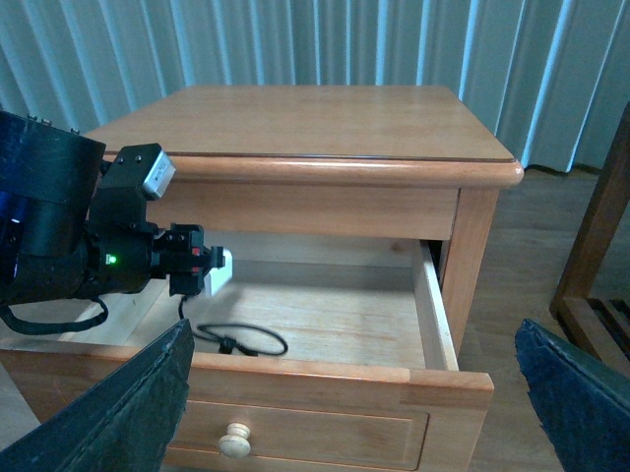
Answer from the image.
For this image, determine the depth of the point at x=220, y=192. Roughly is fine. Answer: 410 millimeters
What distance is the point at x=550, y=431 from the camera at? Roughly is fine. Answer: 86 millimeters
Which has the lower depth value, the point at x=166, y=257 or the point at x=82, y=175? Answer: the point at x=82, y=175
How far off is the point at x=255, y=74 from whoever took this picture? Roughly is fine. Answer: 1523 millimeters
Straight-line distance, the point at x=255, y=74 to the point at x=220, y=192? Roughly is fine. Answer: 1272 millimeters
Which is the more faraway one, the point at x=60, y=277 or the point at x=569, y=106? Answer: the point at x=569, y=106
